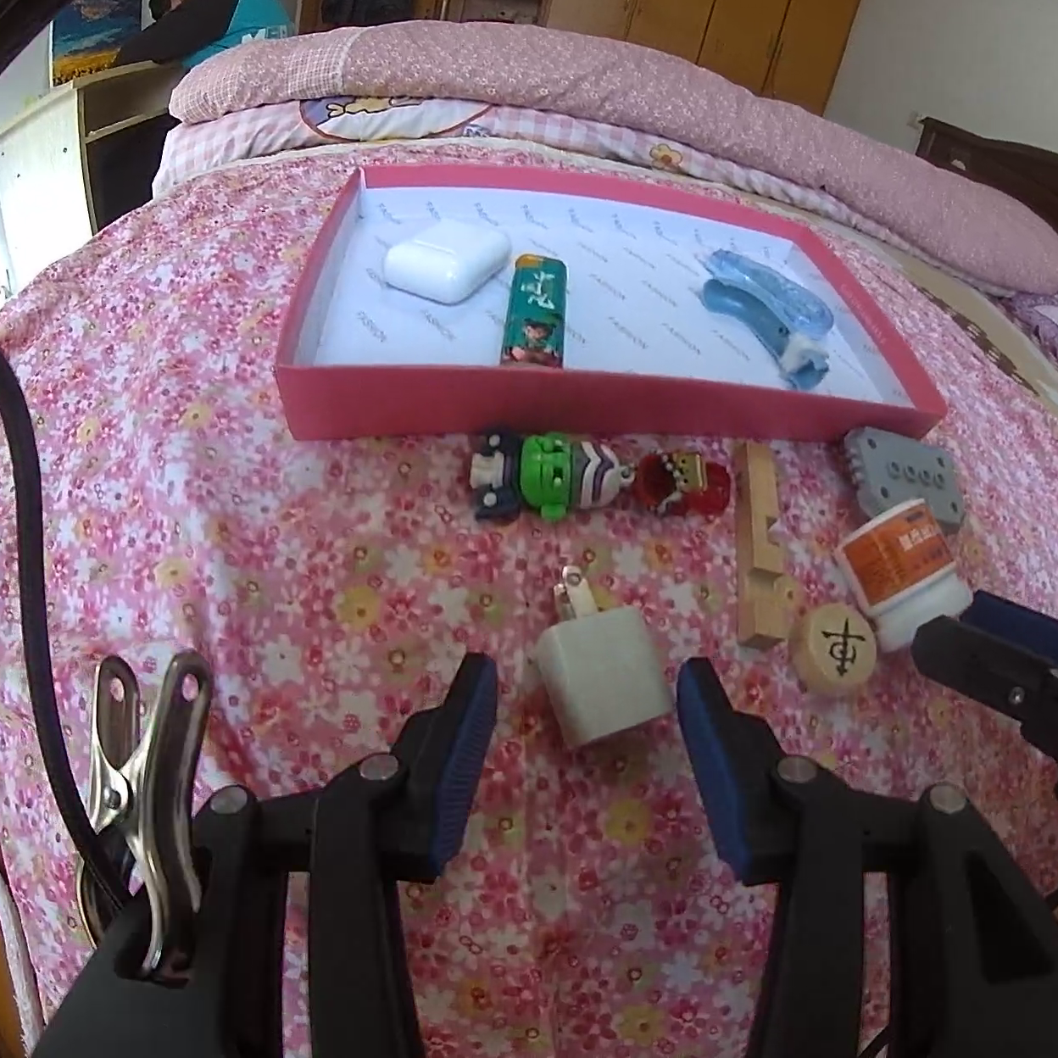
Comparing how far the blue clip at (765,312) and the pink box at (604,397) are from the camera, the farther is the blue clip.
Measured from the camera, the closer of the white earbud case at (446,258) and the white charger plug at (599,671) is the white charger plug.
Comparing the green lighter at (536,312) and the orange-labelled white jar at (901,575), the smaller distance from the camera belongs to the orange-labelled white jar.
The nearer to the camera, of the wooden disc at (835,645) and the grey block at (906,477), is the wooden disc.
